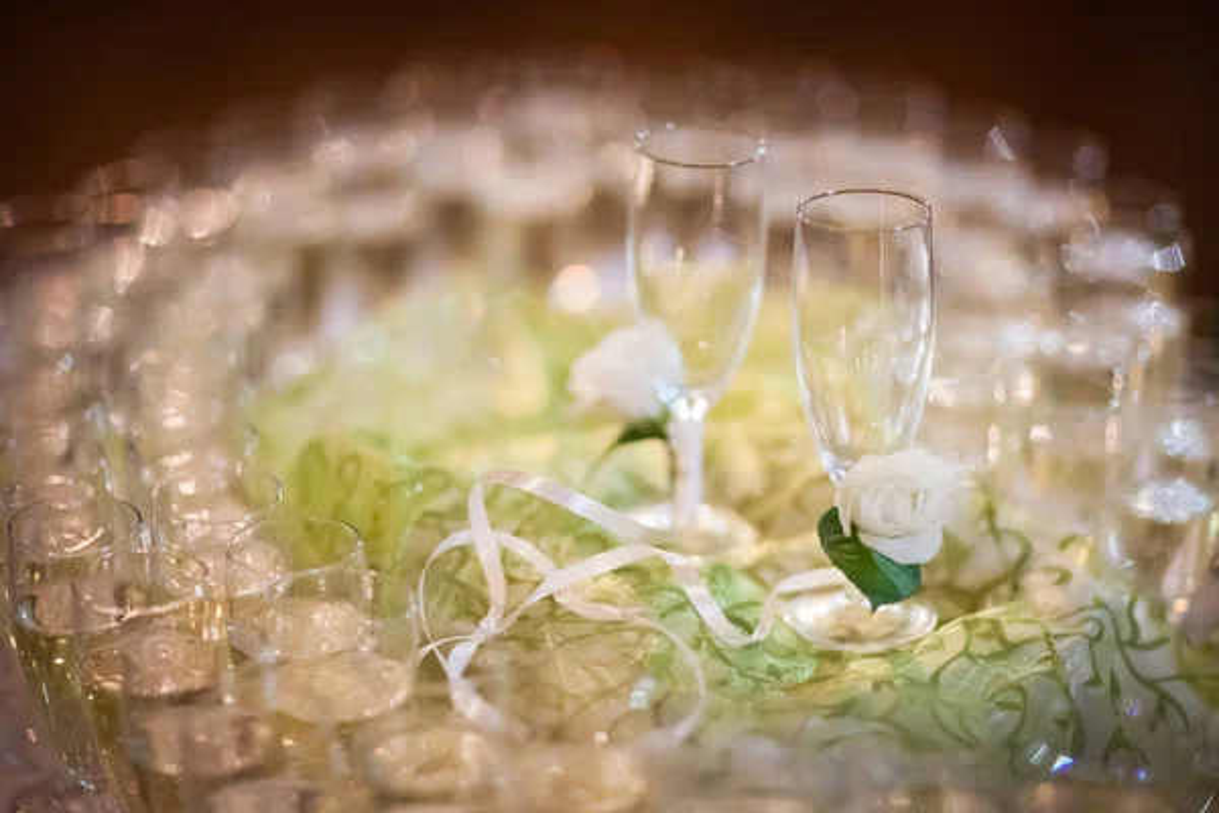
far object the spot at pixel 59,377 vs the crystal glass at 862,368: the spot at pixel 59,377
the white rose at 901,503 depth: 893 millimetres
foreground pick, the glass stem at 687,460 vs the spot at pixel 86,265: the glass stem at 687,460
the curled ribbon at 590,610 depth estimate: 908 millimetres
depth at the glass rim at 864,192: 931 millimetres
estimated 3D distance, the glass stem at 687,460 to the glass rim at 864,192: 176 millimetres
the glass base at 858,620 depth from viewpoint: 961 millimetres
